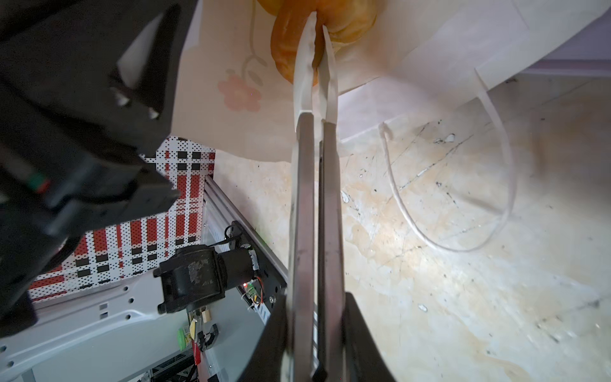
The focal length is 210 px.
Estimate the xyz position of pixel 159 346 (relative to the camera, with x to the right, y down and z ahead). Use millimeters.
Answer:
(-545, 543, 776)

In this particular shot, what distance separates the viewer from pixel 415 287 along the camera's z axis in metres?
0.199

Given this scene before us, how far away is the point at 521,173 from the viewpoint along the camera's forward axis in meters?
0.143

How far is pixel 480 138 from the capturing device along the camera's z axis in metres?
0.158

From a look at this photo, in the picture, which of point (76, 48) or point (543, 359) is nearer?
point (76, 48)

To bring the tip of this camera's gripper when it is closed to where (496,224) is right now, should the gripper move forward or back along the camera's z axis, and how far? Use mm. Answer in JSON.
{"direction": "forward", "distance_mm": 60}

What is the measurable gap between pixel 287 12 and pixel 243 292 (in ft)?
1.555

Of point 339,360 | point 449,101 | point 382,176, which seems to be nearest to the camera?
point 339,360

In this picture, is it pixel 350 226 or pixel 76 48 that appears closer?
pixel 76 48

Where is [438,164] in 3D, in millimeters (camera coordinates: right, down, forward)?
(108, -18, 179)

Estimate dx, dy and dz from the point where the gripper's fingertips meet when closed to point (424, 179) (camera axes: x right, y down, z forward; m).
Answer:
(0.102, -0.057, 0.094)

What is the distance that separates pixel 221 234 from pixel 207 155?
21.1 centimetres

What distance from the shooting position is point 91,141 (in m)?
0.073

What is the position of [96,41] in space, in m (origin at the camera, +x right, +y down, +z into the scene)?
(-0.074, -0.047, 0.074)

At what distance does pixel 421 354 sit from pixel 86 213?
260mm

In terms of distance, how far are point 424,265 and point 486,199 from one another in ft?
0.237

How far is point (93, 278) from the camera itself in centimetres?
53.6

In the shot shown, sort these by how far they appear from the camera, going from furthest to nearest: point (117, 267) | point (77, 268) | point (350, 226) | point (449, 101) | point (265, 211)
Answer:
1. point (117, 267)
2. point (77, 268)
3. point (265, 211)
4. point (350, 226)
5. point (449, 101)

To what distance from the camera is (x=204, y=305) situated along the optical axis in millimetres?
317

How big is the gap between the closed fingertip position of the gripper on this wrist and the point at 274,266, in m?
0.287

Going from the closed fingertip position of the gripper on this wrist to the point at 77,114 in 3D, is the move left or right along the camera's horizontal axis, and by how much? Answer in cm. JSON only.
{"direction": "left", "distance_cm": 7.9}

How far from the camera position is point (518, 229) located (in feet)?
0.480

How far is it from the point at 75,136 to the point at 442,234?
224 millimetres

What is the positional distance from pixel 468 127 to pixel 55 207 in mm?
227

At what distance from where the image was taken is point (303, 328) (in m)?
0.071

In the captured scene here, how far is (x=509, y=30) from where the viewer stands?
140 millimetres
